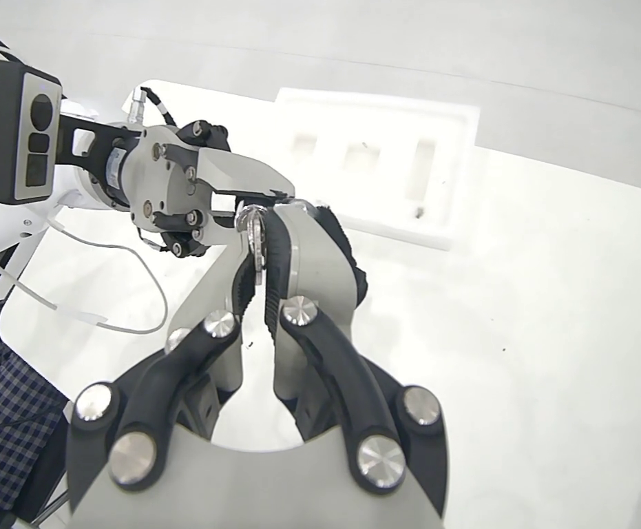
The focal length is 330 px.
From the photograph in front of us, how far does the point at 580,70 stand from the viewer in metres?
1.14

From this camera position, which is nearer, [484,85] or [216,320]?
[216,320]

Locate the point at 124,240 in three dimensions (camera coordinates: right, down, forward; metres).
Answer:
(-0.351, -0.040, 0.538)

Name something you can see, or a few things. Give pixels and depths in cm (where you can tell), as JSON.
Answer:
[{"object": "white foam tray", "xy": [378, 171], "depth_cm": 47.6}, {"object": "silver key", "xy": [253, 226]}]

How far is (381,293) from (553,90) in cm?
118.3

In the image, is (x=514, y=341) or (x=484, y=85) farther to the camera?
(x=484, y=85)

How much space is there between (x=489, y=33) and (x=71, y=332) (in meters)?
1.66

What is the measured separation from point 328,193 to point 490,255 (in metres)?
0.23

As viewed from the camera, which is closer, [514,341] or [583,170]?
[514,341]

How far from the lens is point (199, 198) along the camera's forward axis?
0.21 m

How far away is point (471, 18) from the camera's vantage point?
4.146 feet

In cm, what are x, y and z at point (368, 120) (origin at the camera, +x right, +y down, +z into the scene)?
(7.1, -21.9, 49.0)

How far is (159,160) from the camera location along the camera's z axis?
0.20 metres

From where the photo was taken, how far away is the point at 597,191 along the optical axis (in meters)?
0.46

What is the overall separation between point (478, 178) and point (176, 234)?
43.9cm

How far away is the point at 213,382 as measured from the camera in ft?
0.26

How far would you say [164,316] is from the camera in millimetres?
492

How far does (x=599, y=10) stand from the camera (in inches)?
46.64
